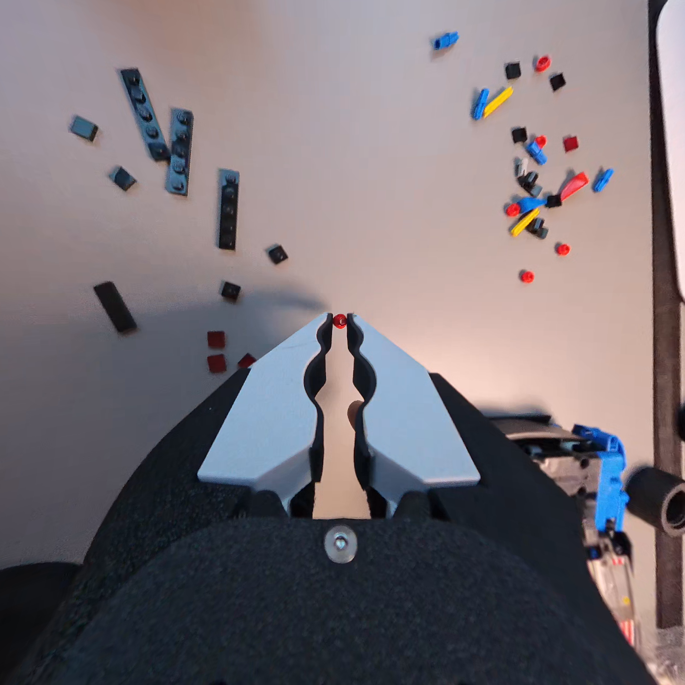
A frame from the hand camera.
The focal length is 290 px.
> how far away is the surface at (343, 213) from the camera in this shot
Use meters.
The camera is 0.165 meters from the surface at (343, 213).
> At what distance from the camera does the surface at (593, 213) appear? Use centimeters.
Estimated at 20.2 centimeters.
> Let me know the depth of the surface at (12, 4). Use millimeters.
Close to 125 millimeters.
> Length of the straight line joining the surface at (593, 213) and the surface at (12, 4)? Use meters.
Approximately 0.334 meters.
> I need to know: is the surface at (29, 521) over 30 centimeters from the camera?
No.
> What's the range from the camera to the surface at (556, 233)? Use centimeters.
Maybe 19.7 centimeters.
